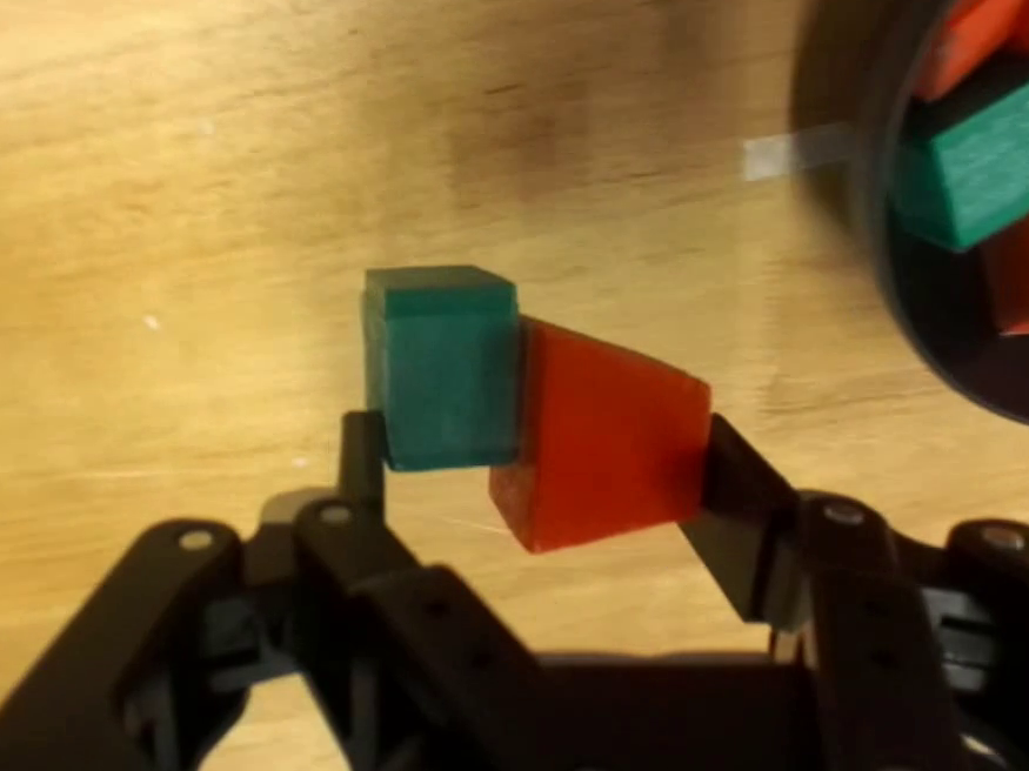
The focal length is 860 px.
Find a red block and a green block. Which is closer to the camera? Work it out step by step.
Red block: pixel (602, 480), depth ≈ 15.4 cm
Green block: pixel (994, 142), depth ≈ 23.6 cm
Compare the depths: 15.4 < 23.6
Closer to the camera: red block
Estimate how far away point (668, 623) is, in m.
0.372
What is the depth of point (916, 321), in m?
0.240
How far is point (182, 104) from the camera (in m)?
0.269
